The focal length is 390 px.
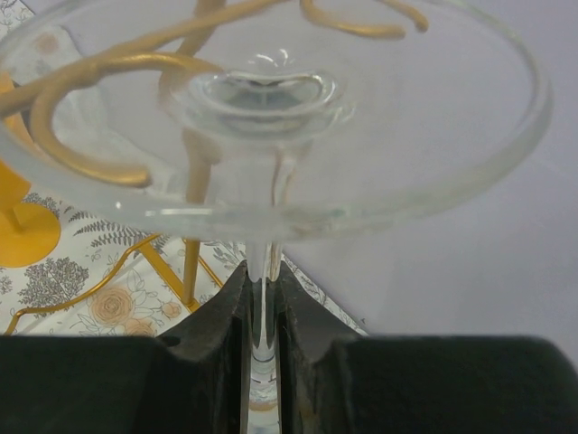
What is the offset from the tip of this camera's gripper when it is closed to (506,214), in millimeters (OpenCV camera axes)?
(156, -21, 123)

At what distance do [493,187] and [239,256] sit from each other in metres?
0.272

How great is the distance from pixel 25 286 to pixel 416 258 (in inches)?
14.35

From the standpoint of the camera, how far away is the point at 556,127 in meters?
0.224

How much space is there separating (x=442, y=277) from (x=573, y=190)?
12.7cm

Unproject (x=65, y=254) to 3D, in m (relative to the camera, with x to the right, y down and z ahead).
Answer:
(-0.229, 0.038, 0.384)

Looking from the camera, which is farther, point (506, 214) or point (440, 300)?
point (440, 300)

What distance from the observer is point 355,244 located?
38.8 centimetres

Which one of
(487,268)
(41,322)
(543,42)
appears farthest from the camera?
(41,322)

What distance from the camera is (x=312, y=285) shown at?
1.506 feet

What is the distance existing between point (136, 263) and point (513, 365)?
1.353ft

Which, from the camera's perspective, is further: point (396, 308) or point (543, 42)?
point (396, 308)

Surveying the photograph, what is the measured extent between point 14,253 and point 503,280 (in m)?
0.437

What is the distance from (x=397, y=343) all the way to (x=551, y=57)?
0.233 meters

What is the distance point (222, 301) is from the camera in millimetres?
99

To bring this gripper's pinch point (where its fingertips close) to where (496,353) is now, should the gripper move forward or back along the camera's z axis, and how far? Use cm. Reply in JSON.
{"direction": "back", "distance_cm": 11.5}

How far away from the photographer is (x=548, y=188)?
245mm

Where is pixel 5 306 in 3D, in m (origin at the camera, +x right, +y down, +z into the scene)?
(-0.262, 0.083, 0.342)

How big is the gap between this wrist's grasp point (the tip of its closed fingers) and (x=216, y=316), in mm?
61

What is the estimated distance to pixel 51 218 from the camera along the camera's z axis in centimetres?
39.8

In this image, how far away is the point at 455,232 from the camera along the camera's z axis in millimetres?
305

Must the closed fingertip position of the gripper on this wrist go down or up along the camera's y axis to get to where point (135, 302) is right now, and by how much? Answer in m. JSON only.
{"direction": "down", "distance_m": 0.066}

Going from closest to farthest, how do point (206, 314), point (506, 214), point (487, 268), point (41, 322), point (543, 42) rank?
point (206, 314) < point (543, 42) < point (506, 214) < point (487, 268) < point (41, 322)

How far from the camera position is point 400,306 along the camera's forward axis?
39.4cm

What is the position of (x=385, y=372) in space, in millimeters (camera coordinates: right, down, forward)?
(8, 13, 32)

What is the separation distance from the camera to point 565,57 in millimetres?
204

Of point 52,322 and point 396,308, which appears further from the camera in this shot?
point 396,308
